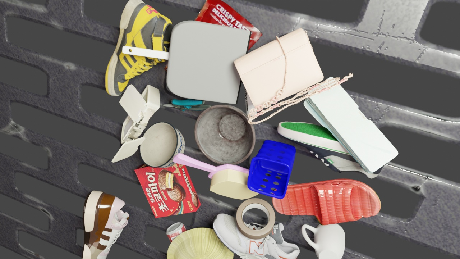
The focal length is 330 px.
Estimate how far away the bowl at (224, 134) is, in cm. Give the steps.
Opposite edges: (194, 134), (255, 134)
Physical span across the line of sight ≈ 14.2 cm
Span in pixels = 255 − 194 = 61 px
Distance from the camera = focal length × physical span ÷ span in pixels = 330 × 14.2 ÷ 61 = 76.8 cm
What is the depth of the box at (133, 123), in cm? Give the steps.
Opposite edges: (130, 84), (120, 160)
Physical span across the line of sight ≈ 18.0 cm
Span in pixels = √((130 − 120)² + (160 − 84)²) = 77 px
Distance from the camera = focal length × physical span ÷ span in pixels = 330 × 18.0 ÷ 77 = 77.1 cm
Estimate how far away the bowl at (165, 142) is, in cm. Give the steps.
Opposite edges: (162, 122), (162, 167)
Physical span across the line of sight ≈ 11.4 cm
Span in pixels = 167 − 122 = 45 px
Distance from the camera = focal length × physical span ÷ span in pixels = 330 × 11.4 ÷ 45 = 83.6 cm
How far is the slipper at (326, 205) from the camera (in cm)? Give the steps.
Opposite edges: (274, 208), (378, 195)
Physical span across the line of sight ≈ 24.3 cm
Span in pixels = √((378 − 274)² + (208 − 195)²) = 105 px
Distance from the camera = focal length × physical span ÷ span in pixels = 330 × 24.3 ÷ 105 = 76.4 cm
